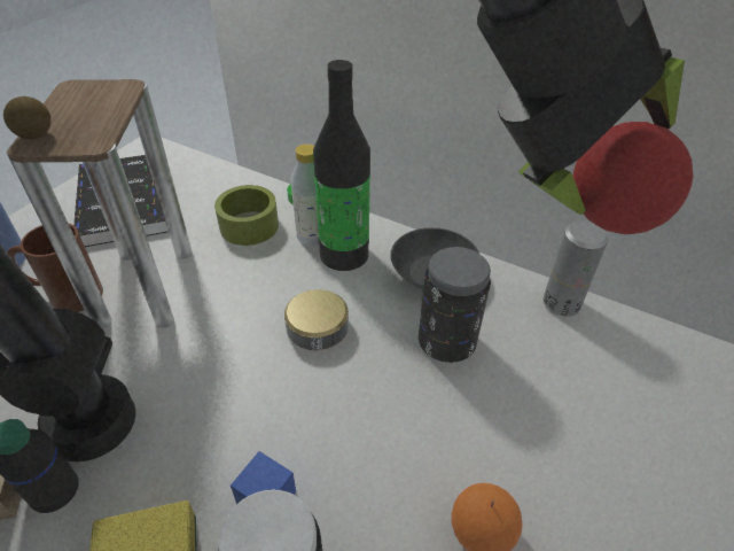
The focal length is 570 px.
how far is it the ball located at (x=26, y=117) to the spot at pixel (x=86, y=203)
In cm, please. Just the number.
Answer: 37.9
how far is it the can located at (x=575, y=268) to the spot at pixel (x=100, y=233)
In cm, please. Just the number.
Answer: 69.9
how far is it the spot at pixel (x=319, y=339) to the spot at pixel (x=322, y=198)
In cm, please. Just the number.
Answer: 19.3
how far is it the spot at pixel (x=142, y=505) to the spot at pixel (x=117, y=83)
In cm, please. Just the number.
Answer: 49.0
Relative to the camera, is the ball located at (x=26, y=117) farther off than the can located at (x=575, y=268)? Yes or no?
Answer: No
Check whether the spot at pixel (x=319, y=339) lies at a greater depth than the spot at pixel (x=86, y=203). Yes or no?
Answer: No
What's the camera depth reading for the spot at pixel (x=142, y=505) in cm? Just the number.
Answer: 59.9
